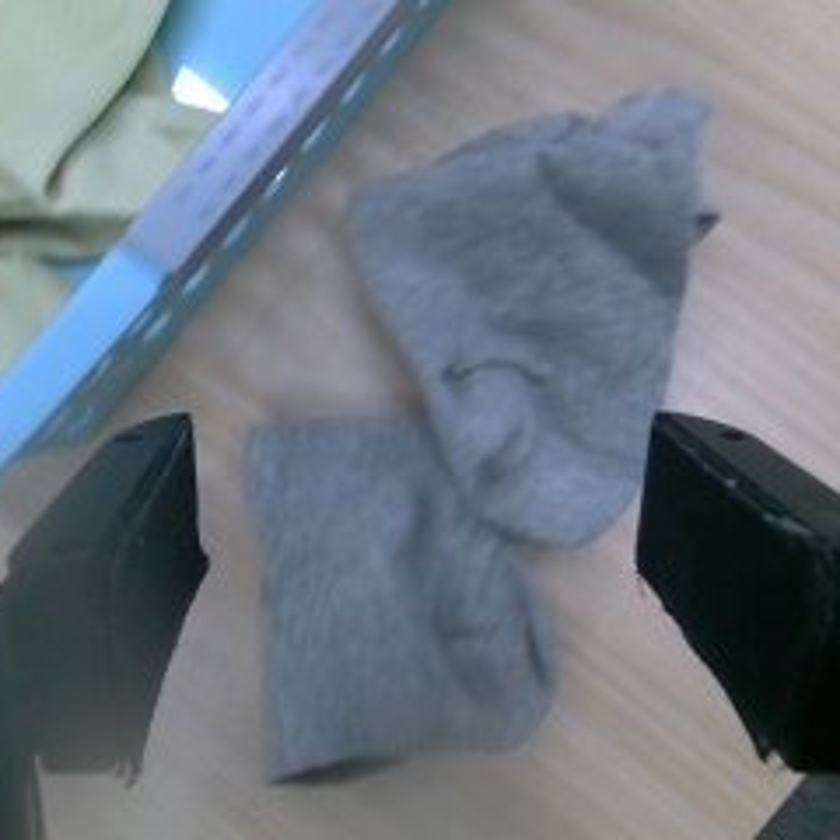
For my lab report, what is the width of the grey sock located at (407, 666)?
(a) 66 mm
(b) 105 mm
Answer: a
Estimate how far from the lens the grey sock located at (407, 666) is.
(a) 263 mm
(b) 378 mm
(c) 183 mm
Answer: c
